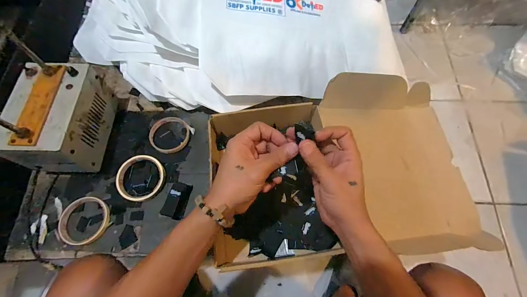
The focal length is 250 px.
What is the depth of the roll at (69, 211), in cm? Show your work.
Edge pixels: (58, 221), (109, 221)
True span ≈ 9.5 cm
Span in the image = 109 − 58 = 51 px
Distance = focal length × true span / span in the image = 250 × 9.5 / 51 = 46.6 cm
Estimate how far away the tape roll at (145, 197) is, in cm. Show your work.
Edge pixels: (115, 177), (165, 177)
True span ≈ 9.8 cm
Span in the image = 165 − 115 = 50 px
Distance = focal length × true span / span in the image = 250 × 9.8 / 50 = 49.0 cm
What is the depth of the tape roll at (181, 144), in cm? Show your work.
Edge pixels: (148, 133), (192, 133)
True span ≈ 9.2 cm
Span in the image = 192 − 148 = 44 px
Distance = focal length × true span / span in the image = 250 × 9.2 / 44 = 52.3 cm
